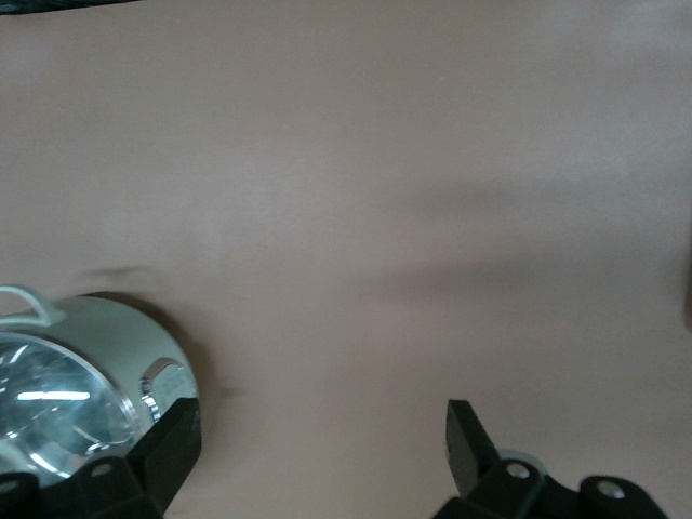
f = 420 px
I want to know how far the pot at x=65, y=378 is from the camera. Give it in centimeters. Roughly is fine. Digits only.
46
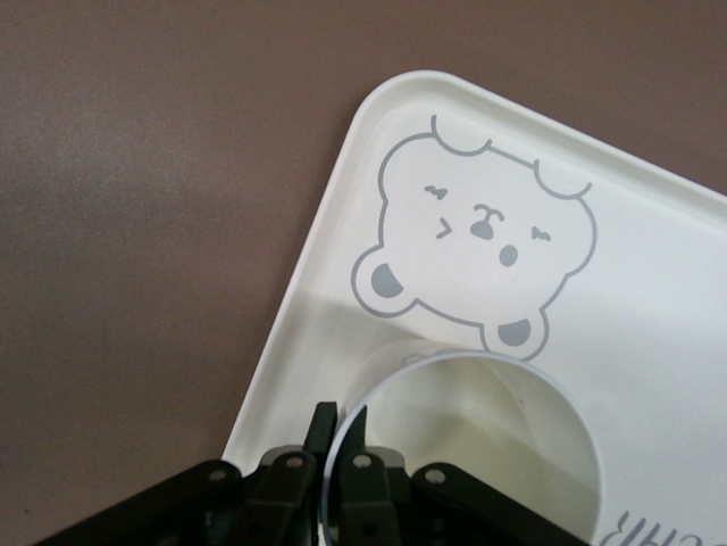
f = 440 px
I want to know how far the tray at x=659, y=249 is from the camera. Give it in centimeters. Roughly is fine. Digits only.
20
